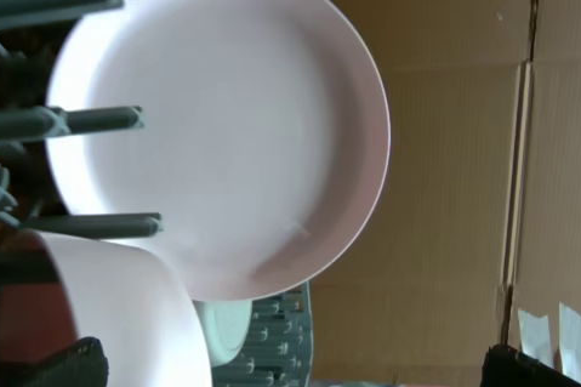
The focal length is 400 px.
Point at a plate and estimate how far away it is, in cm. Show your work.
Location: (222, 134)
Opposite edges: (49, 150), (389, 150)
Size in the image = 389 − 49 = 340 px
Physical size ≈ 17.9 cm
Depth = focal length × physical size / size in the image = 400 × 17.9 / 340 = 21.1 cm
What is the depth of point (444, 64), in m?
0.623
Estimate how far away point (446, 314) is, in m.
0.730
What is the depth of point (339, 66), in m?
0.218
